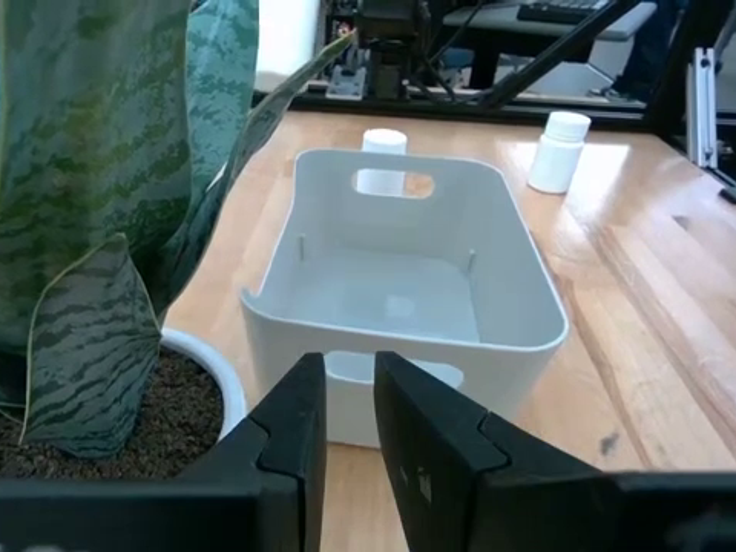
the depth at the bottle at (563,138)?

45.4 centimeters

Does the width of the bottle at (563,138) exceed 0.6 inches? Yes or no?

yes

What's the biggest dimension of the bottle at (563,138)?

7.5 centimeters

